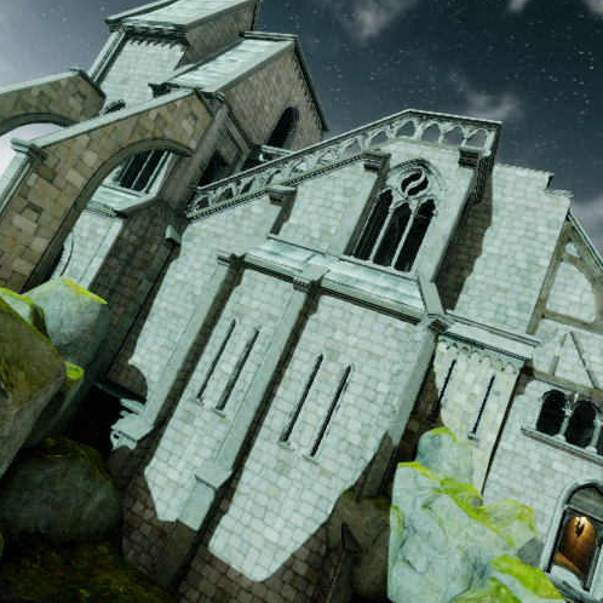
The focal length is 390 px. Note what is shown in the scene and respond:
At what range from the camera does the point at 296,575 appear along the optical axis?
392 inches

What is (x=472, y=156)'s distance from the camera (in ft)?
42.7

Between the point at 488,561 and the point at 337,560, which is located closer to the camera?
the point at 488,561

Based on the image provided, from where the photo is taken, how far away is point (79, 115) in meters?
20.1

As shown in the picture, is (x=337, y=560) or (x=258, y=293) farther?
(x=258, y=293)

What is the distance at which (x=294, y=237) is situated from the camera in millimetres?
15108

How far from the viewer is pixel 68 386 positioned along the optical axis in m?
8.87

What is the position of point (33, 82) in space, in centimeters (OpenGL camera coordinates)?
(-1157, 943, -1848)

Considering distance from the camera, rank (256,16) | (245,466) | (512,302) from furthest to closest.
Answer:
(256,16)
(512,302)
(245,466)

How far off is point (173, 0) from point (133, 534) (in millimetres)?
27133

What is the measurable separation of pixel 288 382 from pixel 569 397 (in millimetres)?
9974

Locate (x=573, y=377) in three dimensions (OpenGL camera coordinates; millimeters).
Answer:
(9796, -2737, -13064)

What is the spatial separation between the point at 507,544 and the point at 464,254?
34.6ft

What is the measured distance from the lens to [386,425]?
10345 millimetres

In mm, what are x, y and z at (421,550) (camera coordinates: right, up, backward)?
(2851, -5884, -8614)

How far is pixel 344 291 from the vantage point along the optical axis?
1233 centimetres

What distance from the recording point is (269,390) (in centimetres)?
1194

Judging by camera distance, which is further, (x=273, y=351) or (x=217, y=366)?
(x=217, y=366)

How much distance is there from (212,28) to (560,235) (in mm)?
19402

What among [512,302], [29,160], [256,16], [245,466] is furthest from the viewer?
[256,16]

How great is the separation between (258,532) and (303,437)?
2.84 metres

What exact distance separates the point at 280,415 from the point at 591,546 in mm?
13945

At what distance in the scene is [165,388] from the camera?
12.9m
